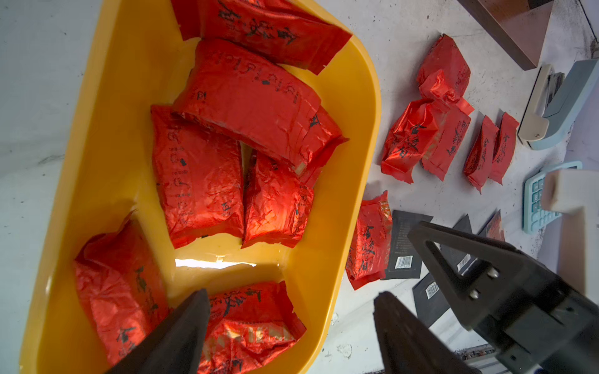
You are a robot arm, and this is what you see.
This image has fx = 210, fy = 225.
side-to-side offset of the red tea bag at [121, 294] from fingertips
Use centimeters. About 8.7 cm to the left.
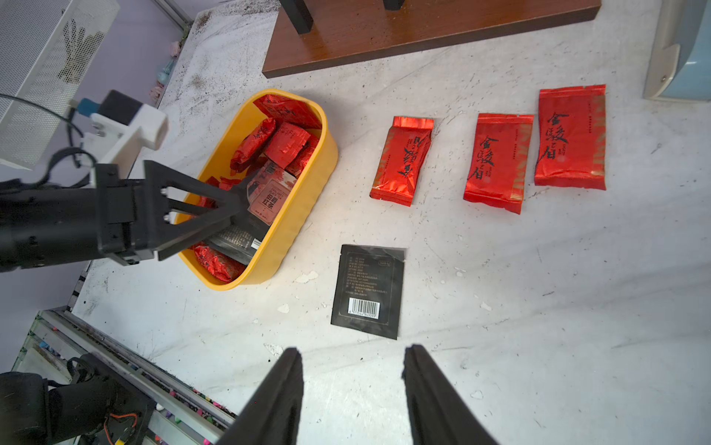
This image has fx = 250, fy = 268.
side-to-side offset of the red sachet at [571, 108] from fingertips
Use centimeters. About 22.3 cm to the right.
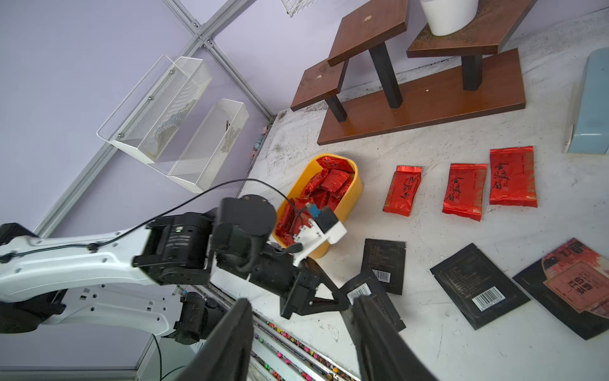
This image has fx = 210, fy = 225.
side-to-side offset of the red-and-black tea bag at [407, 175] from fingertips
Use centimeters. About 22.3 cm to the right.
